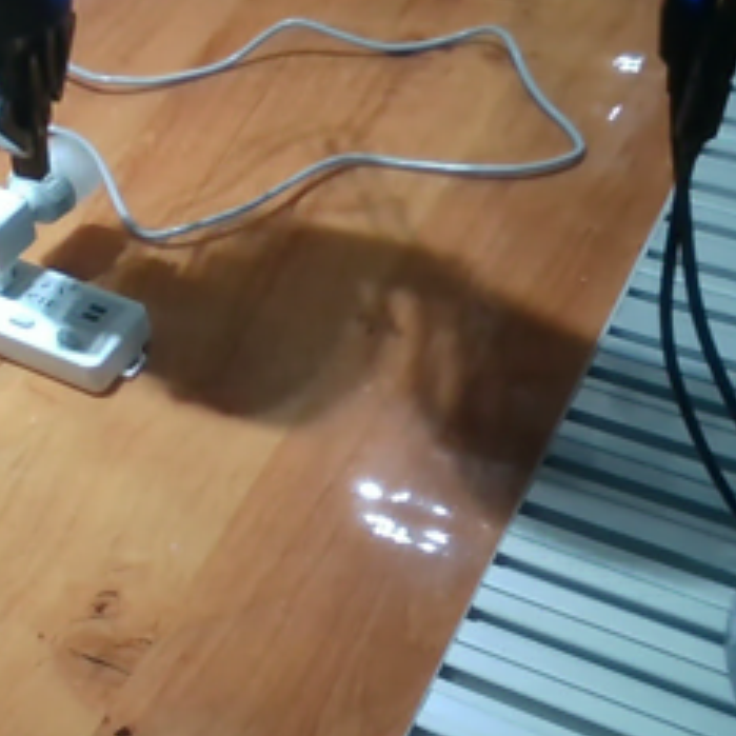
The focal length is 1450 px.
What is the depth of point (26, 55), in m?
0.883
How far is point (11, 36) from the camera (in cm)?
85.4
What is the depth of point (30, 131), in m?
0.927
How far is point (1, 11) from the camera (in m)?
0.841
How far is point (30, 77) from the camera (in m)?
0.891
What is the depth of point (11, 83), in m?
0.886
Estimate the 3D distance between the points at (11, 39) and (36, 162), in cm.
10.3
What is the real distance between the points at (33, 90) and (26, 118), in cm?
2.2
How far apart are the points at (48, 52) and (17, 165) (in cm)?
8.2
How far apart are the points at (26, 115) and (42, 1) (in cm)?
8.9
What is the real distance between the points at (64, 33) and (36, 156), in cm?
8.1
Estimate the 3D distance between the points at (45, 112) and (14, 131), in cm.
4.8
